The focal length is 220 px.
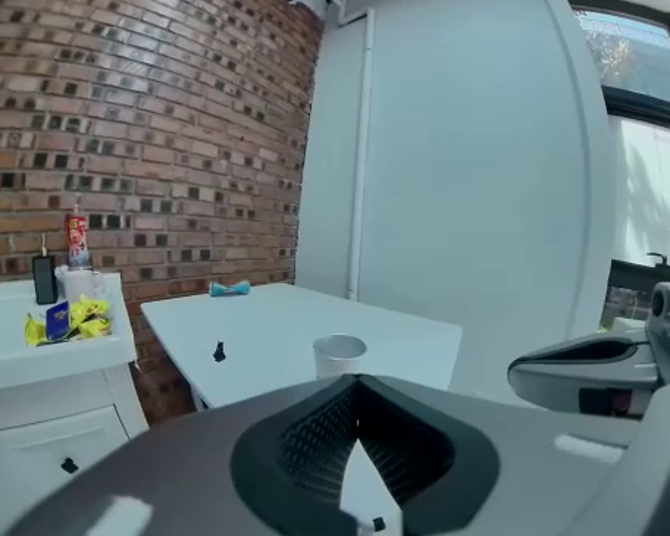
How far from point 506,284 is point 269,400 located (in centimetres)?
86.6

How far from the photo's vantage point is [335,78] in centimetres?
103.9

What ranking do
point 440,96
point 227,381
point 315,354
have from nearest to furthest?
point 315,354, point 227,381, point 440,96

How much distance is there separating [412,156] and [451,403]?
970mm

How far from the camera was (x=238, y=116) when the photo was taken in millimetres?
848

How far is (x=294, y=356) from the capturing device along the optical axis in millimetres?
412

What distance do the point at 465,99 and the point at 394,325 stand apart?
3.028ft

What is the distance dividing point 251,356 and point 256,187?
2.783ft

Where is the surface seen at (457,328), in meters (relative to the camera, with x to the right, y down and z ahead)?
(0.359, 0.181, 0.584)

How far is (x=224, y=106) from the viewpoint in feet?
2.574

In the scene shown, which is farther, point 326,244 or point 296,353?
point 326,244

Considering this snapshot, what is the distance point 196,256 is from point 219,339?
54.5 centimetres

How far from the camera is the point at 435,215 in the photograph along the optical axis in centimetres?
80.0

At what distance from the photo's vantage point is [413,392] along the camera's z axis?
0.077 meters

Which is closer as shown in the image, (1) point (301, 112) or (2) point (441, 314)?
(2) point (441, 314)

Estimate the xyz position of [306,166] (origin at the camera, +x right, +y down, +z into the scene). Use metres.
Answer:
(-0.169, -0.577, 1.195)

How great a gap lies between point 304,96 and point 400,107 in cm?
61.5

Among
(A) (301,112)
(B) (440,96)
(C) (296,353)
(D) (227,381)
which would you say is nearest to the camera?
(D) (227,381)

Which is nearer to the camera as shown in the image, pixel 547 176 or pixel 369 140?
pixel 547 176

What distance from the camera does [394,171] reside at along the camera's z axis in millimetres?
886

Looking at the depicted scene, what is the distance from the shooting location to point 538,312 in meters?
0.594

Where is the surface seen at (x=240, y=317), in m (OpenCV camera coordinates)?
(-0.257, 0.135, 0.575)

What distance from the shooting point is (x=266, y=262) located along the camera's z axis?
112.0 centimetres
